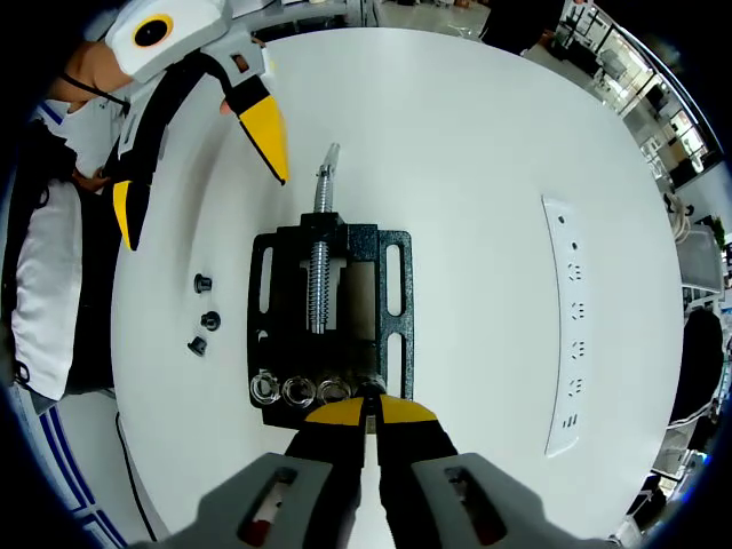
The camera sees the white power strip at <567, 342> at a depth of 18.4 centimetres.
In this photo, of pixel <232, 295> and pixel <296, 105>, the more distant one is pixel <296, 105>.
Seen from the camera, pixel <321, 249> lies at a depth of 16.2 centimetres.
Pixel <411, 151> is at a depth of 21.9 centimetres.
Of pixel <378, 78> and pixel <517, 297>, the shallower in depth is pixel <517, 297>.
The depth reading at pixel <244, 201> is 21.1 centimetres.
